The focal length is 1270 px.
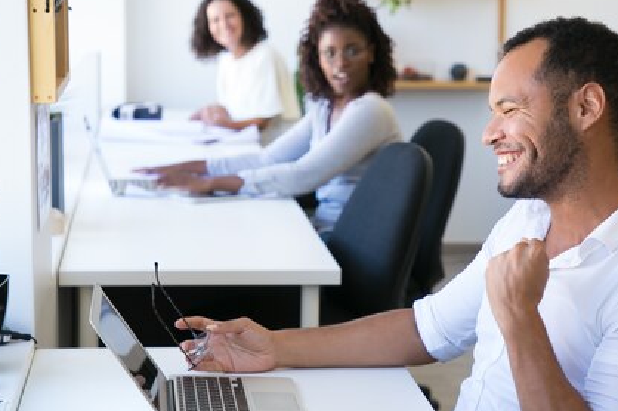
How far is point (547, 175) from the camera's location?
1683mm

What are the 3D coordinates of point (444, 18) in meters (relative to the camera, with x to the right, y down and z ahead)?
(0.63, -0.87, 5.89)

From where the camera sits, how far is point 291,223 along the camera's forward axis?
302 centimetres

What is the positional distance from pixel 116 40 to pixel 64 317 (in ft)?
10.8

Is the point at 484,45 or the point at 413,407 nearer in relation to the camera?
the point at 413,407

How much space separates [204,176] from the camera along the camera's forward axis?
139 inches

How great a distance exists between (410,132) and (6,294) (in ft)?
14.0

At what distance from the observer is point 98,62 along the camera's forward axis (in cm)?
485

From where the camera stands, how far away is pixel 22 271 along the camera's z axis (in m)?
1.97

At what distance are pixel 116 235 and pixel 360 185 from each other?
0.57 meters

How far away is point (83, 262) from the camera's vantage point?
247 cm

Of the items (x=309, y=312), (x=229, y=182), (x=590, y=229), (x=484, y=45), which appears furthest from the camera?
(x=484, y=45)

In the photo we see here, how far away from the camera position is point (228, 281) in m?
2.47

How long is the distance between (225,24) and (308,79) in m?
1.65

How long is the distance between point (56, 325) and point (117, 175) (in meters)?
1.37

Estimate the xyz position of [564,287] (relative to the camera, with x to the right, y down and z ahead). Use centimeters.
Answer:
(33, 10, 162)

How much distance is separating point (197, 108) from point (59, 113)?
3.14m

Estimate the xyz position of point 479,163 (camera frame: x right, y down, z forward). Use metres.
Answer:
(0.82, -0.20, 6.12)

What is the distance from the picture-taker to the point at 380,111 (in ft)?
11.5

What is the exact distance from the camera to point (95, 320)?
1.56 meters

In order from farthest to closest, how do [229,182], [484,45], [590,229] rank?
[484,45] → [229,182] → [590,229]

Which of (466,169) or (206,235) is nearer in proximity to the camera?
(206,235)

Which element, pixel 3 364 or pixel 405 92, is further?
pixel 405 92
